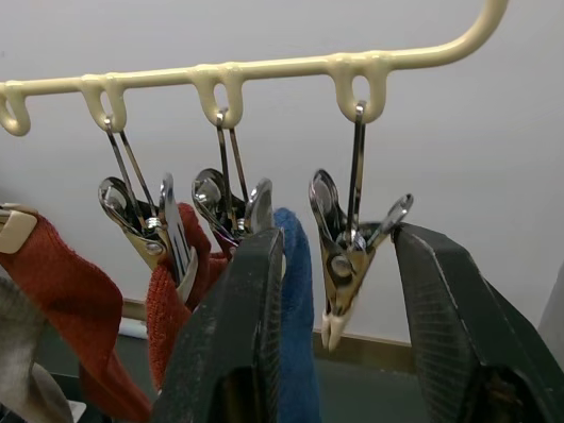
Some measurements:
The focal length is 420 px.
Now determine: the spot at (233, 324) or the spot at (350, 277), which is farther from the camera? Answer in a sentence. The spot at (350, 277) is deeper.
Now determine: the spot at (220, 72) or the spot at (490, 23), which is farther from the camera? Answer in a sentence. The spot at (220, 72) is deeper.
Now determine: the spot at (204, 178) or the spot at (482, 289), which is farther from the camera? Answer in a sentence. The spot at (204, 178) is deeper.
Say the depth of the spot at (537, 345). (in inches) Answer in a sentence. I'd say 2.5 inches.
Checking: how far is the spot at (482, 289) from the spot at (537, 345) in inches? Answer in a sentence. It's about 0.5 inches.
